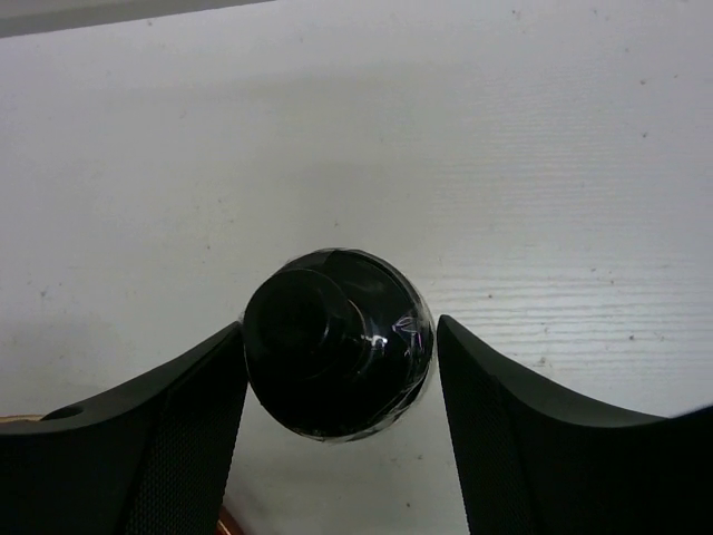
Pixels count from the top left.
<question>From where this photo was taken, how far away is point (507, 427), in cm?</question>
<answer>8.0 cm</answer>
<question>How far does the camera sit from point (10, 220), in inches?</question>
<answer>11.4 in</answer>
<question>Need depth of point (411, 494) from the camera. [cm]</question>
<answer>21.5 cm</answer>
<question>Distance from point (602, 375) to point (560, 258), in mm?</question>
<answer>61 mm</answer>
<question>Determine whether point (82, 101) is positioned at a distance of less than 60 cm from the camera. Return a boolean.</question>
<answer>True</answer>
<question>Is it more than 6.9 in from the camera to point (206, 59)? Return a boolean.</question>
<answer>True</answer>
